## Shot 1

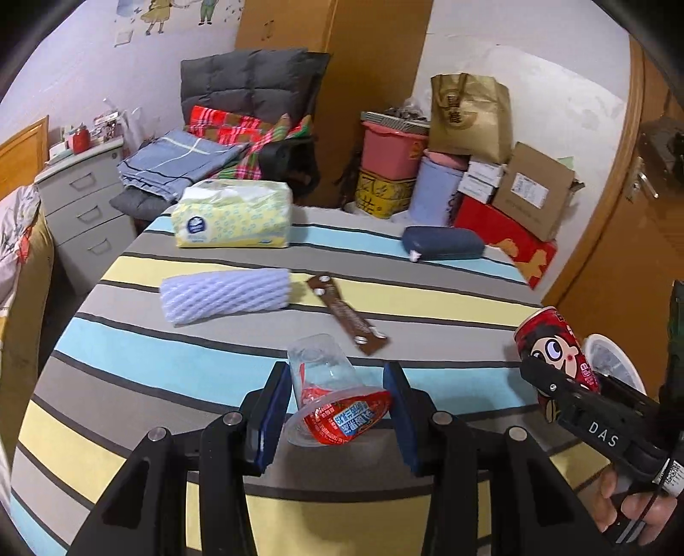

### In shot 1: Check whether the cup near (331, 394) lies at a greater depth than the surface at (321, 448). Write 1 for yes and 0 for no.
0

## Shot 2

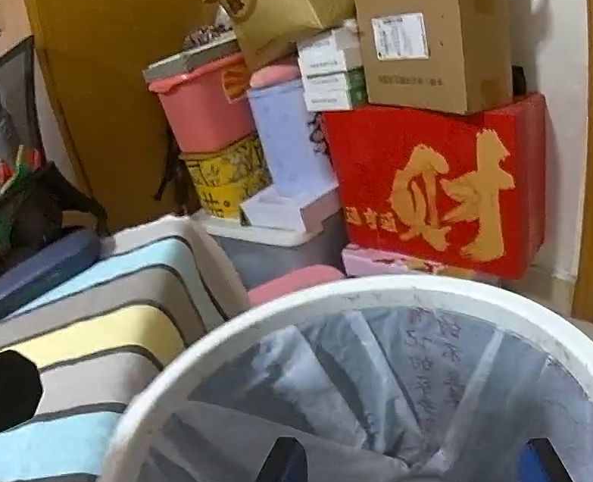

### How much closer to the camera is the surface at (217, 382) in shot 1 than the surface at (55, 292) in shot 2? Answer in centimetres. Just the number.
24.2

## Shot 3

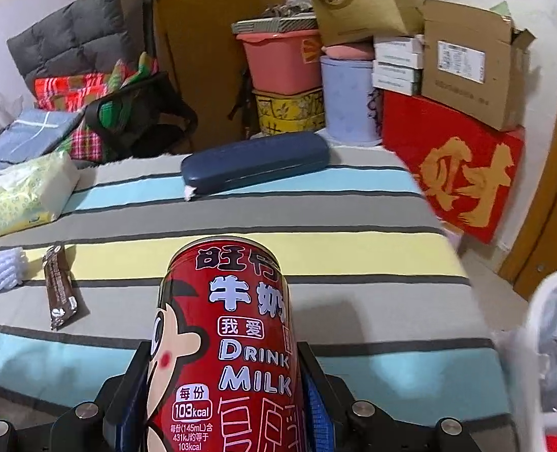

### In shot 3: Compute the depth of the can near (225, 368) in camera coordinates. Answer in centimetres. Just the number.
7.1

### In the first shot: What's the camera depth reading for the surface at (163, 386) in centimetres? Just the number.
14.6

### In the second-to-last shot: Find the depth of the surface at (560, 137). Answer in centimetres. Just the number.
72.3

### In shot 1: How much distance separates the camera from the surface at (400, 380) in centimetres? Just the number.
9.6

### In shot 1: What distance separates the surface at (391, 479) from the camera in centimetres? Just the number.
13.2

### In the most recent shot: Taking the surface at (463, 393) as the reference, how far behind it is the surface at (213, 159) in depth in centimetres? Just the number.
15.7

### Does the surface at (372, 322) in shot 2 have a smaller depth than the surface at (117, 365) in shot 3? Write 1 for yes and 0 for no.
0

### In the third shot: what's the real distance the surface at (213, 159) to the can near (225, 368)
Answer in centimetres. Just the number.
24.1

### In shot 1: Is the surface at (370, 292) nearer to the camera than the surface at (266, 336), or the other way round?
surface at (266, 336)

